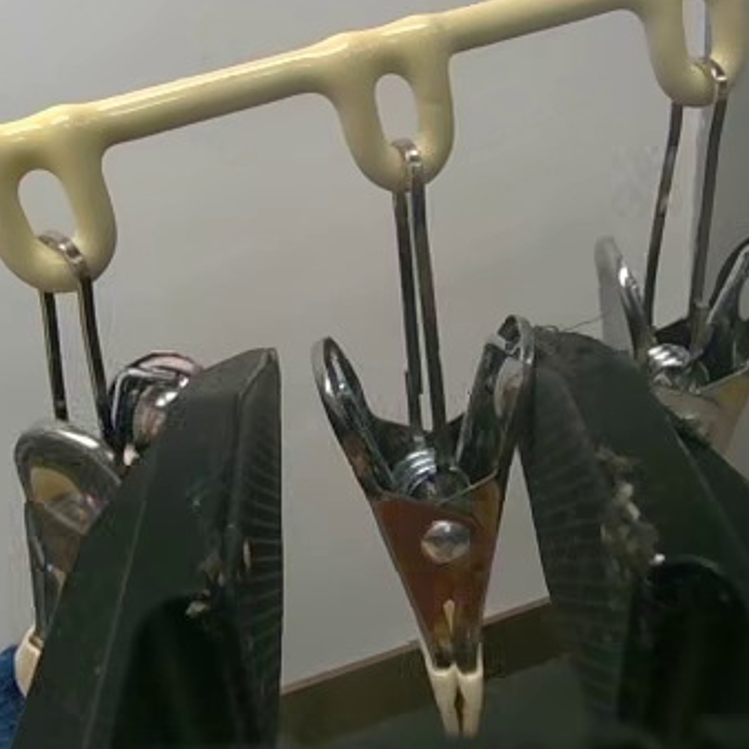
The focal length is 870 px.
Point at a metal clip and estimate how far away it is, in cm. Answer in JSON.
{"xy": [433, 479], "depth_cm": 10.8}
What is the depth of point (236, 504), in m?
0.073
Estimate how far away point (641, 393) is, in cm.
8.3
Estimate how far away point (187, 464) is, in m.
0.077
